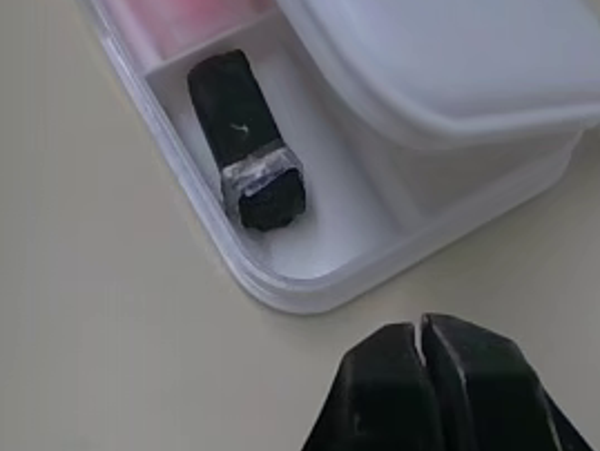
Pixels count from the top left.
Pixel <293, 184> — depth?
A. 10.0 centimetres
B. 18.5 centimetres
B
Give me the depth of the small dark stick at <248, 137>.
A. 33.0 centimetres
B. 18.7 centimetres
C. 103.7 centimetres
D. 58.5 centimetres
B
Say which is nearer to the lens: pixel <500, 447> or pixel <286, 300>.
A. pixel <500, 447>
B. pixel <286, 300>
A
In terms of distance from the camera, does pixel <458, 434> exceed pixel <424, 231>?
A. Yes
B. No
B
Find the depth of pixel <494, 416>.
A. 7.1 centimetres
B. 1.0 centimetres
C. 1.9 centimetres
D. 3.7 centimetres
A
